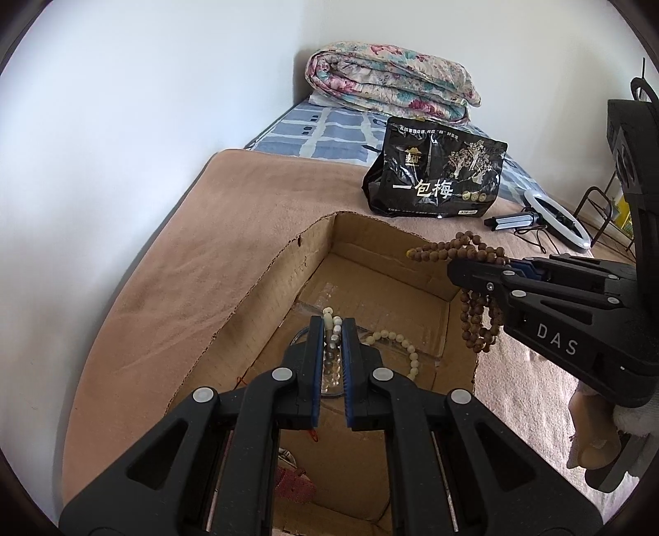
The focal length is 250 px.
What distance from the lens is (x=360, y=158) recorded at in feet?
1.753

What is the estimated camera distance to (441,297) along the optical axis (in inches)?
10.47

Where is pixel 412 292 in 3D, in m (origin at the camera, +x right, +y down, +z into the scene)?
(0.090, 0.037, 0.269)

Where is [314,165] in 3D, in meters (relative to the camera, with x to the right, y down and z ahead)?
(-0.031, -0.175, 0.450)

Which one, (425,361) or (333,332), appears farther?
(425,361)

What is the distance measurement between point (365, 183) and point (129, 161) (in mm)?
353

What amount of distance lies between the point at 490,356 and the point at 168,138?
0.508 meters

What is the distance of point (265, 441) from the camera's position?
1.80 inches

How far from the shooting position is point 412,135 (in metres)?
0.301

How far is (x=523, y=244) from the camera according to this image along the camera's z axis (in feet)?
1.247

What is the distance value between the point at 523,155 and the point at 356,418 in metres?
2.004

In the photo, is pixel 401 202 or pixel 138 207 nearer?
pixel 138 207

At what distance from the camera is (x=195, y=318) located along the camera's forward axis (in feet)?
0.724

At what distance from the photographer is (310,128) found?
2.268ft

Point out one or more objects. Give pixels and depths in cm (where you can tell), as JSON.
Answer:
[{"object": "open cardboard box", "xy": [264, 285], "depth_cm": 19.3}, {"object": "white bead strand", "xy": [398, 342]}]

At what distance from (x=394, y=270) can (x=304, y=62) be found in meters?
1.094

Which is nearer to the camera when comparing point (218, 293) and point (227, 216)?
point (218, 293)

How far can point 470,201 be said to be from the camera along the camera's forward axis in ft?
1.232
